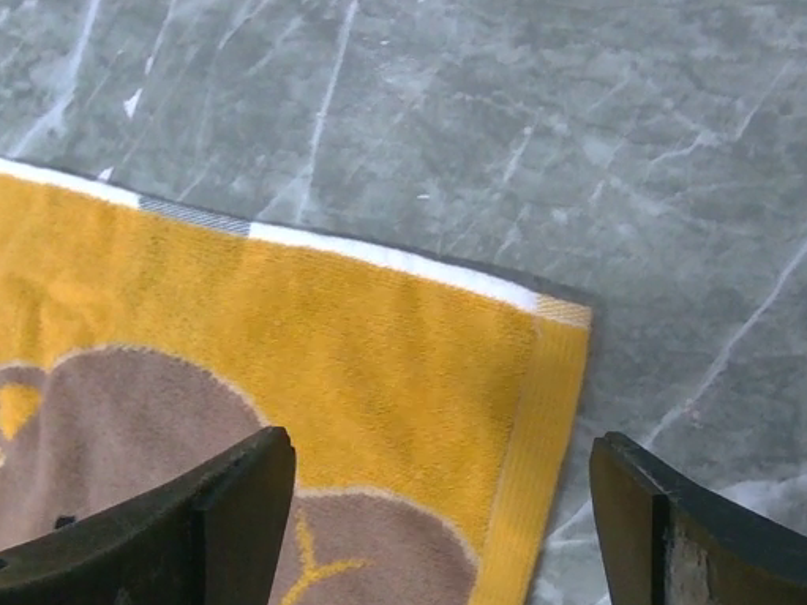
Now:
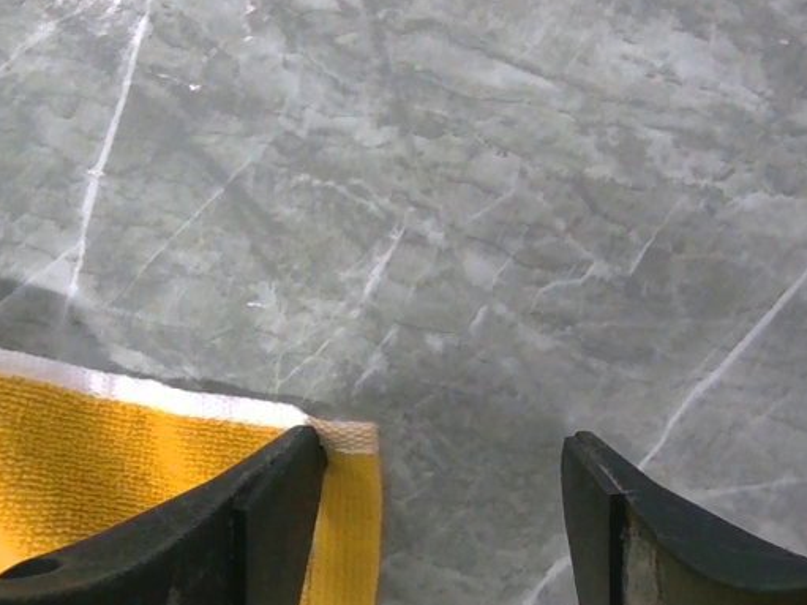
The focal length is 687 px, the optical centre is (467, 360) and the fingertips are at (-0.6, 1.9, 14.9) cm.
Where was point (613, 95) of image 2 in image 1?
out of view
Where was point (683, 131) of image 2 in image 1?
[786, 2]
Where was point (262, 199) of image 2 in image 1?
[430, 117]
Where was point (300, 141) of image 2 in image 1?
[457, 68]
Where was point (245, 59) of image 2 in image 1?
[420, 15]
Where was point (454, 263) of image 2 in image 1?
[576, 147]
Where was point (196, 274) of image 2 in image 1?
[384, 178]
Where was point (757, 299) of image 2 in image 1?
out of view
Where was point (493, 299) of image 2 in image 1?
[609, 174]
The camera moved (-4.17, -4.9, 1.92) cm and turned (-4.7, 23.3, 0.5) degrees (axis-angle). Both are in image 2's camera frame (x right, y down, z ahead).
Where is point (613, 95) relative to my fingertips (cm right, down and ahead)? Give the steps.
In image 1: out of view, so can't triangulate
Depth ≈ 15.2 cm
Right of the camera = (x − centre x) × depth / focal length = (613 − 467) × 15.2 / 687 = 3.2 cm
Down from the camera = (y − centre y) × depth / focal length = (95 − 360) × 15.2 / 687 = -5.9 cm
Offset = (right, down, depth) − fingertips = (3.2, -5.9, 15.2) − (-0.6, 1.9, 14.9) = (3.8, -7.8, 0.3) cm
Would the fingertips close on that exact spot? no
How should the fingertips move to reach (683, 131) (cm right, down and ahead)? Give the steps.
In image 1: (786, 2)
Lens distortion: small
Without the rotation = (786, 2) rotated by (4.7, -23.3, -0.5) degrees = (490, -36)
Shift in x = 490 − 683 = -193 px
Pixels from centre = 490 − 467 = 23 px
Depth = (focal length × move right − pixels from centre × move ahead) / shift = (687 × (-4.17) − 23 × 1.92) / (-193) = (-2864.79 − 44.16) / (-193) = -2908.95 / (-193) = 15.1 cm
Right of the camera = (x − centre x) × depth / focal length = (683 − 467) × 15.1 / 687 = 4.7 cm
Down from the camera = (y − centre y) × depth / focal length = (131 − 360) × 15.1 / 687 = -5.0 cm
Offset = (right, down, depth) − fingertips = (4.7, -5.0, 15.1) − (-0.6, 1.9, 14.9) = (5.3, -6.9, 0.2) cm
Would the fingertips close on that exact spot? no
